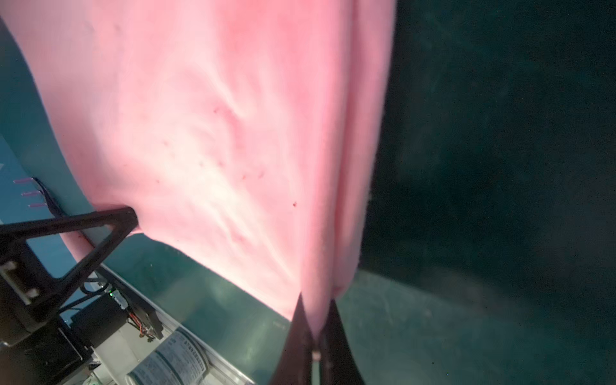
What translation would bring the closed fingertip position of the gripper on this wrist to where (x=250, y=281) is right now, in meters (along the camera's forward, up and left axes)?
(0.033, -0.005, 0.033)

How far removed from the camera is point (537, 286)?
0.220 ft

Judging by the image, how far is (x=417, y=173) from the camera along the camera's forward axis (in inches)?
2.81

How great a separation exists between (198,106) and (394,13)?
0.069 m

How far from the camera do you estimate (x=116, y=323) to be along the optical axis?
345 mm

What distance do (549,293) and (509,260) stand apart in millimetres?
14

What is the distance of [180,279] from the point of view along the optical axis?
21.9cm

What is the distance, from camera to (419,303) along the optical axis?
0.090m

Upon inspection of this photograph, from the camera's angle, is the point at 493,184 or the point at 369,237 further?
the point at 369,237

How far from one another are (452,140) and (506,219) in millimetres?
28

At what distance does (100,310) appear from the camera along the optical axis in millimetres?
342

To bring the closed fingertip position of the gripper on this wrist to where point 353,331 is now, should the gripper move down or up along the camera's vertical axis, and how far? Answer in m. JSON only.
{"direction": "down", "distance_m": 0.026}

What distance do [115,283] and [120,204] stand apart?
30.6 cm

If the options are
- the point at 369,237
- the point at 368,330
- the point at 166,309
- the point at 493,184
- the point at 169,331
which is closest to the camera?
the point at 493,184

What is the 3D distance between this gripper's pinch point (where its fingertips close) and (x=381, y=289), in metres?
0.035

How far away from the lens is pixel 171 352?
10.42 inches

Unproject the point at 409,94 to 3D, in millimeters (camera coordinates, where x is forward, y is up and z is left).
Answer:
(64, 24, -30)

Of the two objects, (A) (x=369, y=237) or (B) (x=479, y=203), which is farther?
(A) (x=369, y=237)

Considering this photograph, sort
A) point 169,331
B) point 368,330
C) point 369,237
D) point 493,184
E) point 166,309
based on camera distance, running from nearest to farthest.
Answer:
point 493,184, point 369,237, point 368,330, point 166,309, point 169,331

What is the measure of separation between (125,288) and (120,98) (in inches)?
14.77

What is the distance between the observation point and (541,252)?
2.49 inches

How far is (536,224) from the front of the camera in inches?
2.41

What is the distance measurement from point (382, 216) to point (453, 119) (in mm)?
38

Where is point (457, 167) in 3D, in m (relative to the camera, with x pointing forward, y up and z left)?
(0.066, 0.004, -0.045)

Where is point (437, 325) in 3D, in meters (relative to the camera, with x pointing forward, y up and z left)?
(0.090, -0.056, -0.054)

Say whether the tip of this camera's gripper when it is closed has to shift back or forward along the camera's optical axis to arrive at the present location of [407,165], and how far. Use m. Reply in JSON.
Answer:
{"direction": "back", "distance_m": 0.022}
